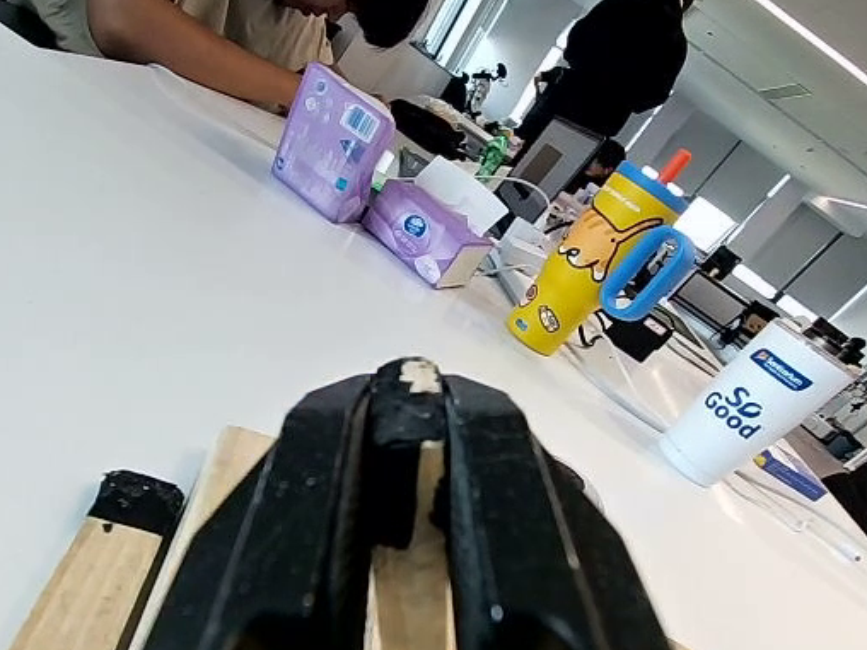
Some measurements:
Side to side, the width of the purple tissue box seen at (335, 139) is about 102 millimeters.
